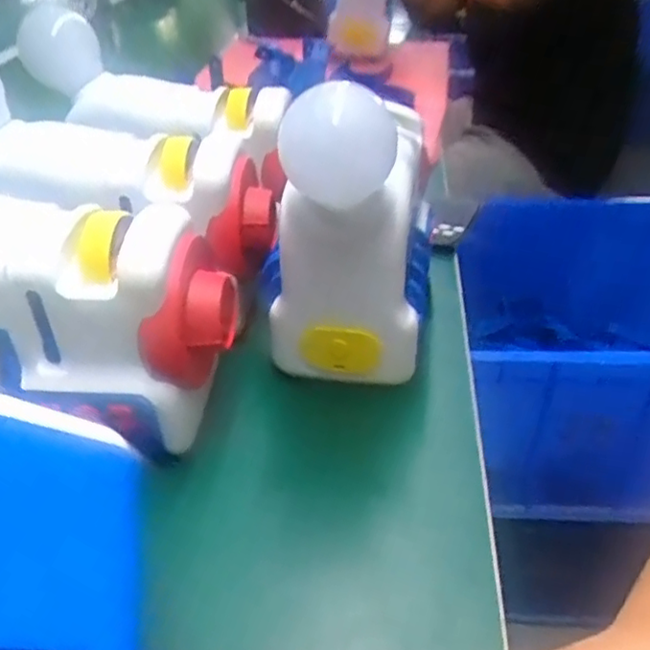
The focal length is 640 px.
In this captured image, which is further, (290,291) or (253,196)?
(253,196)

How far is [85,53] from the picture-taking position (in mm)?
520

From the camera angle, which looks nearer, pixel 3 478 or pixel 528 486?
pixel 3 478

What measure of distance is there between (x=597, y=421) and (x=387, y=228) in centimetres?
54.7

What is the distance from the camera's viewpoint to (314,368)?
41.8 centimetres

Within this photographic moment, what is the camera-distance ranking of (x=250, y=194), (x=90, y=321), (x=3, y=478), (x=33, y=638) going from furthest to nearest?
(x=250, y=194)
(x=90, y=321)
(x=3, y=478)
(x=33, y=638)

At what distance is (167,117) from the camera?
0.530 m

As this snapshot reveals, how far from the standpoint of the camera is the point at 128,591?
0.194 meters

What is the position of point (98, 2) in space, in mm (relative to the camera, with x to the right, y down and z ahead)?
(-606, -862, 1710)

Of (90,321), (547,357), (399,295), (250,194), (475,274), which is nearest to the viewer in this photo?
(90,321)

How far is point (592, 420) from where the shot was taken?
781 mm

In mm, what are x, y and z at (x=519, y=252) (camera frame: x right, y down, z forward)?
(305, -114, 1005)

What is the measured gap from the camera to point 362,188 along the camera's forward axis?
0.336 m

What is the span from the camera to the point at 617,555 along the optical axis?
914mm

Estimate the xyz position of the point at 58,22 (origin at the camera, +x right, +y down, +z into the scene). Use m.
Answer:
(-0.208, -0.236, 0.500)

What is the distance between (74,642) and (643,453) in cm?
79.9

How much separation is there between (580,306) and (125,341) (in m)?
0.945

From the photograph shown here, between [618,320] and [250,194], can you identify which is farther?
[618,320]

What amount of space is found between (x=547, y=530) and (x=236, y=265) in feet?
2.166

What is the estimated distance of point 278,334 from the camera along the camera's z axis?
0.409m

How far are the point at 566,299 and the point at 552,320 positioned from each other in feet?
0.175

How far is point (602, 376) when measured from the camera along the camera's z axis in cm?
73.4
